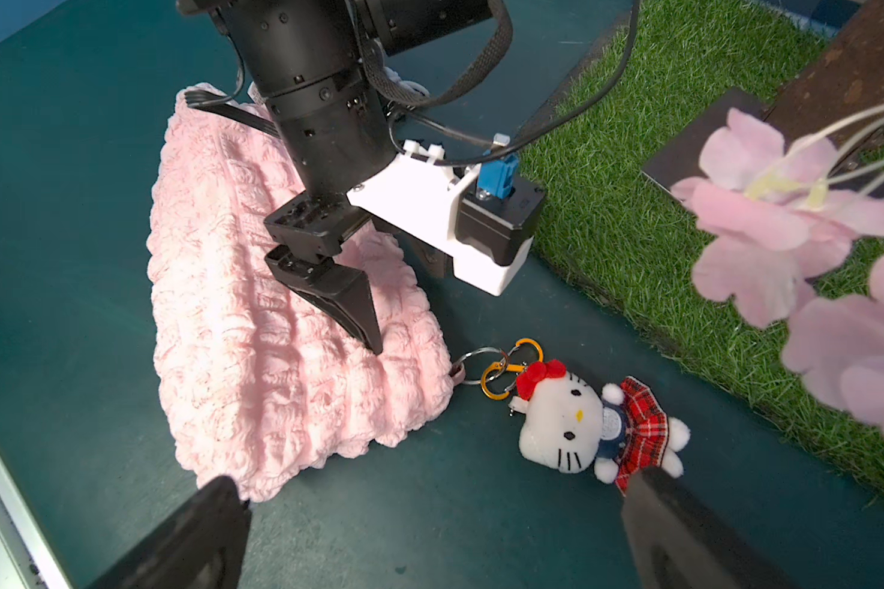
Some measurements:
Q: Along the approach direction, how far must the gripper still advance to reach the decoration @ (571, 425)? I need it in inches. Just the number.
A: 5.0
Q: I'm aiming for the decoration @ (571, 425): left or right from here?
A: right
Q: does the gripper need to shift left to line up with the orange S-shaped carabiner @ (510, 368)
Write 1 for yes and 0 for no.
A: 0
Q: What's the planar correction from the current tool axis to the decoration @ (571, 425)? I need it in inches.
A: right by 3.6 / down by 4.1
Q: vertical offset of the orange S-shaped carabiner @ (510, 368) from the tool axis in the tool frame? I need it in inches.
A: down by 3.9
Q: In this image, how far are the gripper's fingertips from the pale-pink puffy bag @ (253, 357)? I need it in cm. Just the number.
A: 17.5
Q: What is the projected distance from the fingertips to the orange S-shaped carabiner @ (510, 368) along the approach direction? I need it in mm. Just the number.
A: 175
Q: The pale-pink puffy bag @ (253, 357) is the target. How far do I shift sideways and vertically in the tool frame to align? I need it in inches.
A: left by 4.0 / down by 2.3
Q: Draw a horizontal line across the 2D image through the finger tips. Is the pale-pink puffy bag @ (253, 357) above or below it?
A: above
